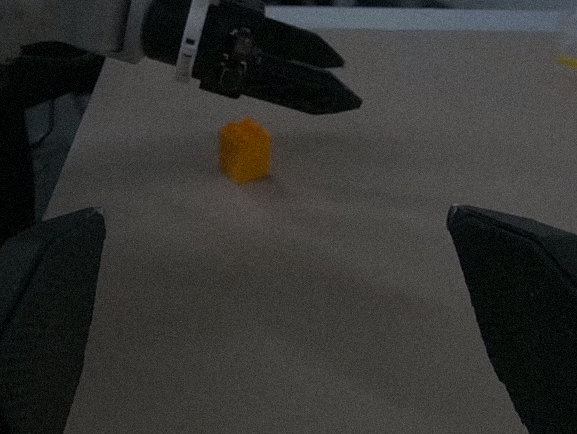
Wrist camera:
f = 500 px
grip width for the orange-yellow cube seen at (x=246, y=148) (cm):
4.0
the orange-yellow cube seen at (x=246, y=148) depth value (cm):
35.9
